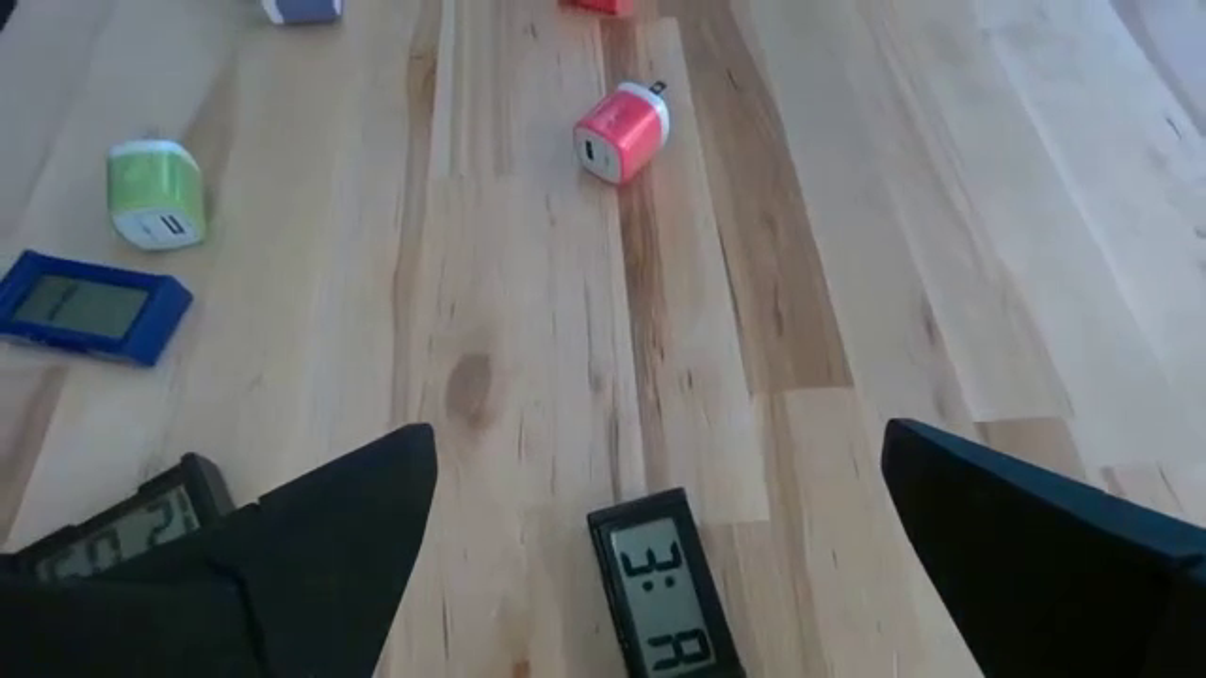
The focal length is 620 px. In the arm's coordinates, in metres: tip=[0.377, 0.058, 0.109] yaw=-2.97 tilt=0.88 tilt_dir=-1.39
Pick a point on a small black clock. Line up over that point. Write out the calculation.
Small black clock: pixel (649, 613)
Spot straight below the gripper: (651, 554)
Offset right in the picture ~ -0.001 m
Offset up in the picture ~ -0.017 m
Picture right, in the arm's axes = (cos(yaw), sin(yaw)) = (cos(-2.97), sin(-2.97)) = (-0.985, -0.171)
Picture up, in the arm's axes = (-sin(yaw), cos(yaw)) = (0.171, -0.985)
Move = offset right * picture right + offset up * picture up = -0.001 * (-0.985, -0.171) + (-0.017) * (0.171, -0.985) = (-0.002, 0.017) m
Goal = tip + move = (0.377, 0.058) + (-0.002, 0.017) = (0.375, 0.075) m
Distance to move = sqrt((-0.002)**2 + 0.017**2) = 0.017 m
Lined up before moving (within 0.02 m)? 0.017 < 0.02, so yes
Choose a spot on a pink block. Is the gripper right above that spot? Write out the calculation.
Pink block: pixel (619, 130)
Spot straight below the gripper: (651, 554)
Offset right in the picture ~ -0.011 m
Offset up in the picture ~ 0.173 m
Picture right, in the arm's axes = (cos(yaw), sin(yaw)) = (cos(-2.97), sin(-2.97)) = (-0.985, -0.171)
Picture up, in the arm's axes = (-sin(yaw), cos(yaw)) = (0.171, -0.985)
Move = offset right * picture right + offset up * picture up = -0.011 * (-0.985, -0.171) + 0.173 * (0.171, -0.985) = (0.040, -0.169) m
Goal = tip + move = (0.377, 0.058) + (0.040, -0.169) = (0.417, -0.111) m
Distance to move = sqrt(0.040**2 + (-0.169)**2) = 0.174 m
Lined up (within 0.02 m)? 0.174 >= 0.02, so no
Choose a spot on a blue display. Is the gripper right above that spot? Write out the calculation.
Blue display: pixel (85, 307)
Spot straight below the gripper: (651, 554)
Offset right in the picture ~ -0.218 m
Offset up in the picture ~ 0.090 m
Picture right, in the arm's axes = (cos(yaw), sin(yaw)) = (cos(-2.97), sin(-2.97)) = (-0.985, -0.171)
Picture up, in the arm's axes = (-sin(yaw), cos(yaw)) = (0.171, -0.985)
Move = offset right * picture right + offset up * picture up = -0.218 * (-0.985, -0.171) + 0.090 * (0.171, -0.985) = (0.230, -0.051) m
Goal = tip + move = (0.377, 0.058) + (0.230, -0.051) = (0.607, 0.007) m
Distance to move = sqrt(0.230**2 + (-0.051)**2) = 0.236 m
Lined up (within 0.02 m)? 0.236 >= 0.02, so no
